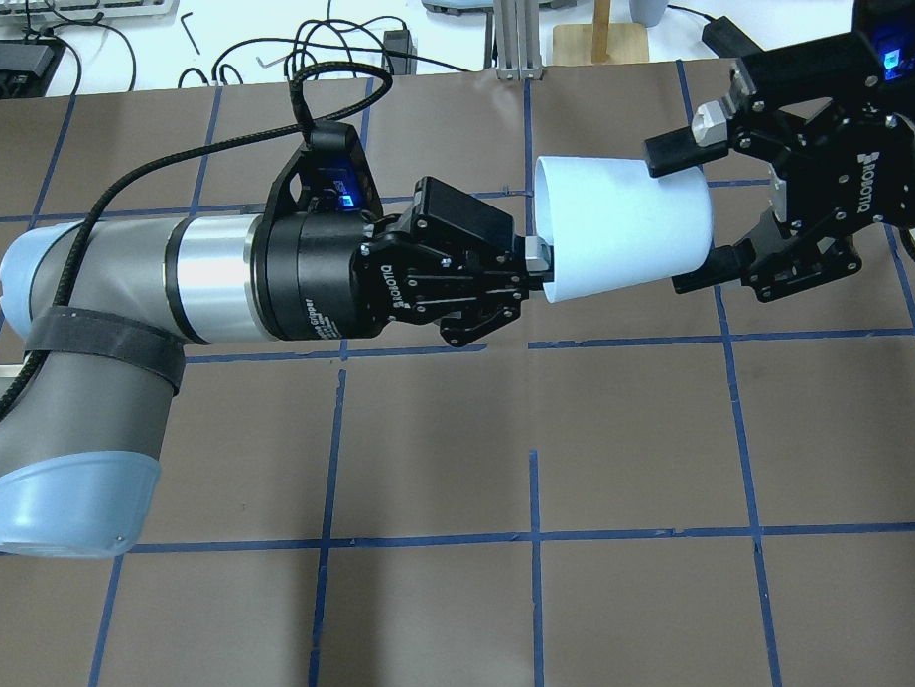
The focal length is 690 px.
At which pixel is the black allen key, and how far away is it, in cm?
(186, 28), 128.3 cm
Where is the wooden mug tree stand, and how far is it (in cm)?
(602, 41), 116.1 cm
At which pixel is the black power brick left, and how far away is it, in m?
(10, 58), 1.230 m
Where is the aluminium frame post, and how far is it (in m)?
(518, 22), 0.970 m
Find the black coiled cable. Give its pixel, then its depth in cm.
(316, 34), 122.8 cm
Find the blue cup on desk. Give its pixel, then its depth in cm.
(646, 13), 118.1 cm
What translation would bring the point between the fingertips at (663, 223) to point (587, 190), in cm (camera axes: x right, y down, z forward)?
-4.4, -1.2, -2.7
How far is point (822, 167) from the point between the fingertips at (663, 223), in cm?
8.2
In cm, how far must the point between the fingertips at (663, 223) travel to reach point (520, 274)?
8.3
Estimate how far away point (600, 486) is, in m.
0.803
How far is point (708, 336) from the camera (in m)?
0.874
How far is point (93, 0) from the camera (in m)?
1.280
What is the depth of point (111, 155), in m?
1.059
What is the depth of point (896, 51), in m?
0.374
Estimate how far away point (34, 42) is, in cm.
125.1
